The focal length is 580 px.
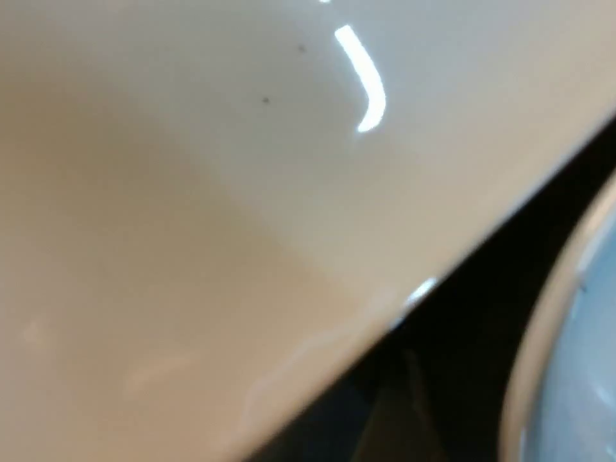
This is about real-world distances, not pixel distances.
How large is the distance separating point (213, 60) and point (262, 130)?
1.5cm

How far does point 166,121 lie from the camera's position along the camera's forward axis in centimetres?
10.9

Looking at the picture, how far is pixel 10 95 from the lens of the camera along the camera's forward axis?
0.341 feet

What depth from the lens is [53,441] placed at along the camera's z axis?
11.9 centimetres

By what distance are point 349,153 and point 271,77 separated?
0.021 metres

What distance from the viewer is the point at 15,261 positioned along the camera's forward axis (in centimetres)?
10.9

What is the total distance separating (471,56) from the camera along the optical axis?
0.112m

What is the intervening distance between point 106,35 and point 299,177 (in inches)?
1.69

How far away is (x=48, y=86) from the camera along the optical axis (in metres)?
0.104

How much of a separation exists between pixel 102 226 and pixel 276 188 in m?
0.034

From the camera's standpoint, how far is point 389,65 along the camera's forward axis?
112 millimetres

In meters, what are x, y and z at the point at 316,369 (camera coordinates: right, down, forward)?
(0.002, 0.029, 0.123)

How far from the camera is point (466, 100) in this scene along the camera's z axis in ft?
0.374

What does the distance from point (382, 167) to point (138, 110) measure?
47mm

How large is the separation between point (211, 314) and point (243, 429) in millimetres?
26

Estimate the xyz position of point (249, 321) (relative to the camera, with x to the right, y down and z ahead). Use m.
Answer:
(-0.012, 0.019, 0.122)

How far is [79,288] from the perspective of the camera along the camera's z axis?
0.113 m

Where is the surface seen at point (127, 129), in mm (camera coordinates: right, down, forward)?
(-33, -19, 108)
